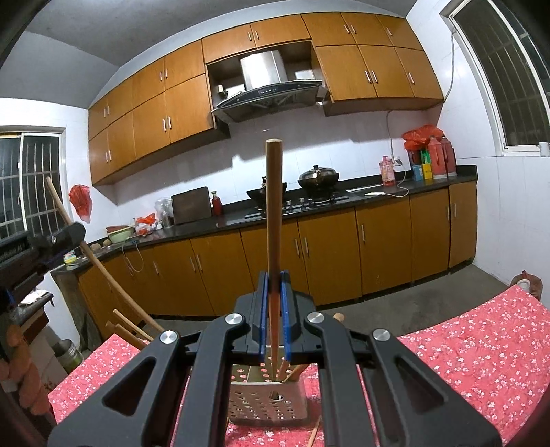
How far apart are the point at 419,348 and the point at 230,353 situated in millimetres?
414

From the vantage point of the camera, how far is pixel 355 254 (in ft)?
4.372

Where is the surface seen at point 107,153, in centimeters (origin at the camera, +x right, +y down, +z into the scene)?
(-170.3, -71.0, 157.9)

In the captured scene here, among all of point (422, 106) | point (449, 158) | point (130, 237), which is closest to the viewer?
point (449, 158)

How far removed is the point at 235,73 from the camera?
1.590 m

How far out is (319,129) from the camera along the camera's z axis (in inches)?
67.69

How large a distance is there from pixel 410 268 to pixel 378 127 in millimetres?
1266

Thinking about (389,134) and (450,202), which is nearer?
(450,202)

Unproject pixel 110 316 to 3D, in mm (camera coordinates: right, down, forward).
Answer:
(-1304, 741, 1184)

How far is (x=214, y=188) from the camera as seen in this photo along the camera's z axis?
6.282 ft

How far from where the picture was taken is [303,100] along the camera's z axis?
1.530m

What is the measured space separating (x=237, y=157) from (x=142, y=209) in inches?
49.00

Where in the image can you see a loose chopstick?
[315,435]

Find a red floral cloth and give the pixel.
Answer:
(474, 351)

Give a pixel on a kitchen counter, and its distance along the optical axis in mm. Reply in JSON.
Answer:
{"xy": [344, 203], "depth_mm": 1271}

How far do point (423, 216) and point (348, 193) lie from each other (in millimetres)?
602

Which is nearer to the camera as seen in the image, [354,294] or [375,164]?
[354,294]

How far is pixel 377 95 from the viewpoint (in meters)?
1.270

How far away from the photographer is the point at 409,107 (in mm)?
1483

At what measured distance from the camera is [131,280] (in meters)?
1.552
